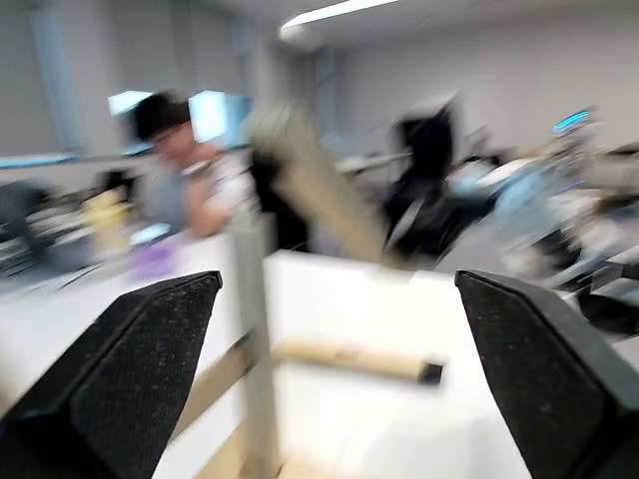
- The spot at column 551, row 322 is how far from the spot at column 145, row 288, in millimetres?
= 89
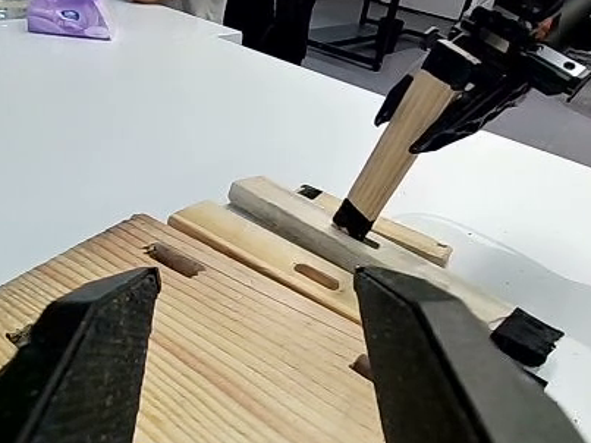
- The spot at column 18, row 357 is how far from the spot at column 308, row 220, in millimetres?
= 266
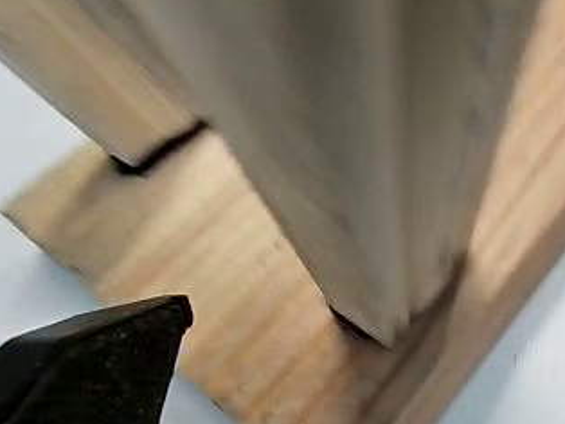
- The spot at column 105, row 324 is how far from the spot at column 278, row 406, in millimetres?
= 66
